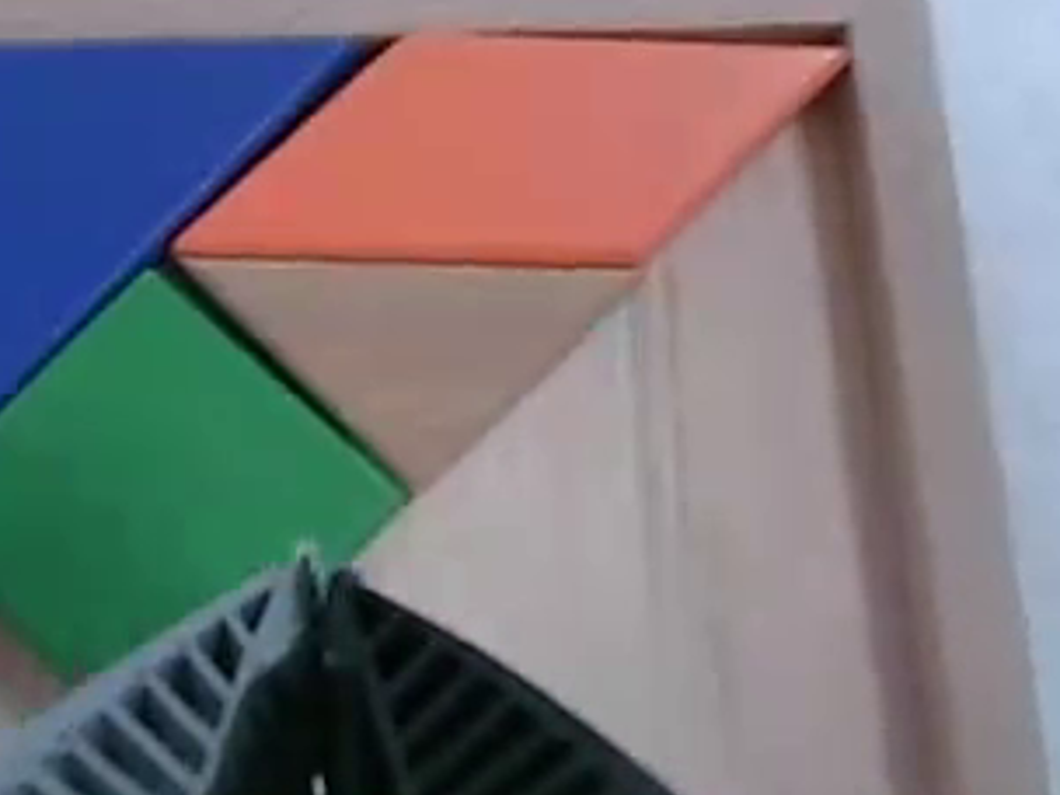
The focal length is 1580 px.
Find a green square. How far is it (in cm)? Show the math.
Location: (148, 479)
Endpoints: (22, 638), (281, 379)
Size in the image = sqrt((281 - 22)^2 + (638 - 379)^2) = 366 px
Actual size ≈ 3.4 cm
Distance from the camera = focal length * actual size / size in the image = 1580 * 3.4 / 366 = 14.7 cm
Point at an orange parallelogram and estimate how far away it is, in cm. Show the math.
Location: (514, 148)
Endpoints: (510, 36), (510, 266)
Size in the image = 266 - 36 = 230 px
Actual size ≈ 2.3 cm
Distance from the camera = focal length * actual size / size in the image = 1580 * 2.3 / 230 = 15.8 cm
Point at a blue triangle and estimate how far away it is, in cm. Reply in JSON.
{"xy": [43, 183], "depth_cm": 15.2}
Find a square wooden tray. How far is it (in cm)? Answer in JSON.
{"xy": [967, 549], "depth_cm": 15.2}
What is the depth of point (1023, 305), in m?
0.156
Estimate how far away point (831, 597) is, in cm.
15.0
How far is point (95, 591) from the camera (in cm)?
14.7
